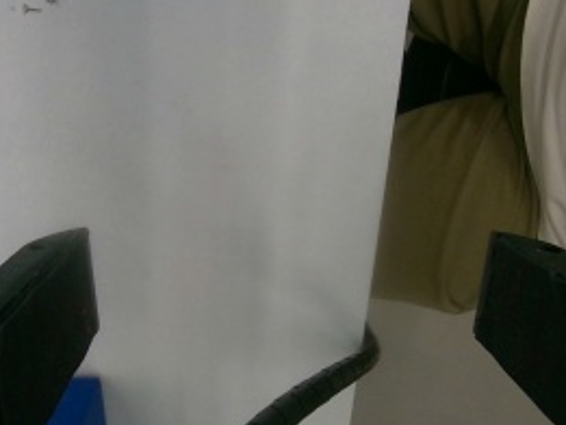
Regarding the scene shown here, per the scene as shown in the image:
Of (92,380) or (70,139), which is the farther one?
(92,380)

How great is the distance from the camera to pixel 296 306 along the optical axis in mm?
250

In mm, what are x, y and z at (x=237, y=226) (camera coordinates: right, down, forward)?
(-23, 7, 232)

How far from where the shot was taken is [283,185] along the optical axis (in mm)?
230

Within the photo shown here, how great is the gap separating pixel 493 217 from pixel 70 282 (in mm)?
335

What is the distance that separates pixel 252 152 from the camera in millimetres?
223

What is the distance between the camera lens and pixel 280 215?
0.768ft

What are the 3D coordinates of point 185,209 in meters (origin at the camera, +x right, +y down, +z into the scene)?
(-0.048, -0.002, 0.226)

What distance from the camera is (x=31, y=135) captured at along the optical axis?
0.206 metres

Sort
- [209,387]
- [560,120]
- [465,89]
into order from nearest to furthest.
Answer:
[209,387], [560,120], [465,89]

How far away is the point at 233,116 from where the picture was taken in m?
0.217

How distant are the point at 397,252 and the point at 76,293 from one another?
0.324 metres

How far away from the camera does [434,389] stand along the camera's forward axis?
3.674ft

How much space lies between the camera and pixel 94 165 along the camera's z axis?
8.43 inches

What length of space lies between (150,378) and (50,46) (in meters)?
0.174

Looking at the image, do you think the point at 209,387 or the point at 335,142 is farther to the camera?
the point at 209,387

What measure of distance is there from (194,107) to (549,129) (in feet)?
0.794

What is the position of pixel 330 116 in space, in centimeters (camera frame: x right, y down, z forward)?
(2.2, -4.5, 22.4)

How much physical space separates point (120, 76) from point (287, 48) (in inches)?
2.97

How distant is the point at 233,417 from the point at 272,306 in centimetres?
7.3

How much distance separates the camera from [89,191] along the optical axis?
0.217m

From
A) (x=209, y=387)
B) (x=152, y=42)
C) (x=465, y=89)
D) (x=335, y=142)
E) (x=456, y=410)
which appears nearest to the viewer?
(x=152, y=42)

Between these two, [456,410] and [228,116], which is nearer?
[228,116]
